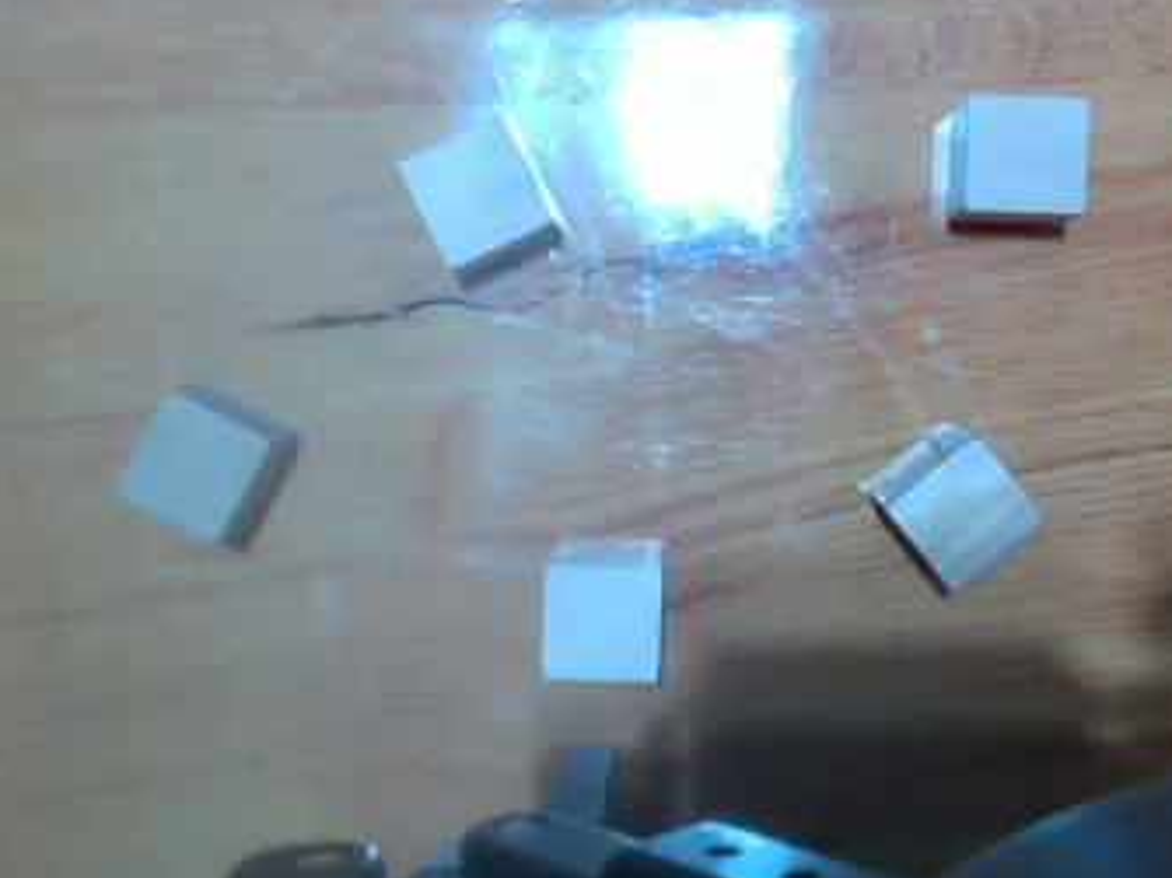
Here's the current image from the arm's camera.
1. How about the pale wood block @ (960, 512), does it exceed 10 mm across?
Yes
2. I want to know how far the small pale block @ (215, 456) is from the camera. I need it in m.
0.397 m
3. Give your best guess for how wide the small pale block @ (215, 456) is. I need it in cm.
3.5 cm
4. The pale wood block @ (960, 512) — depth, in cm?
40.1 cm
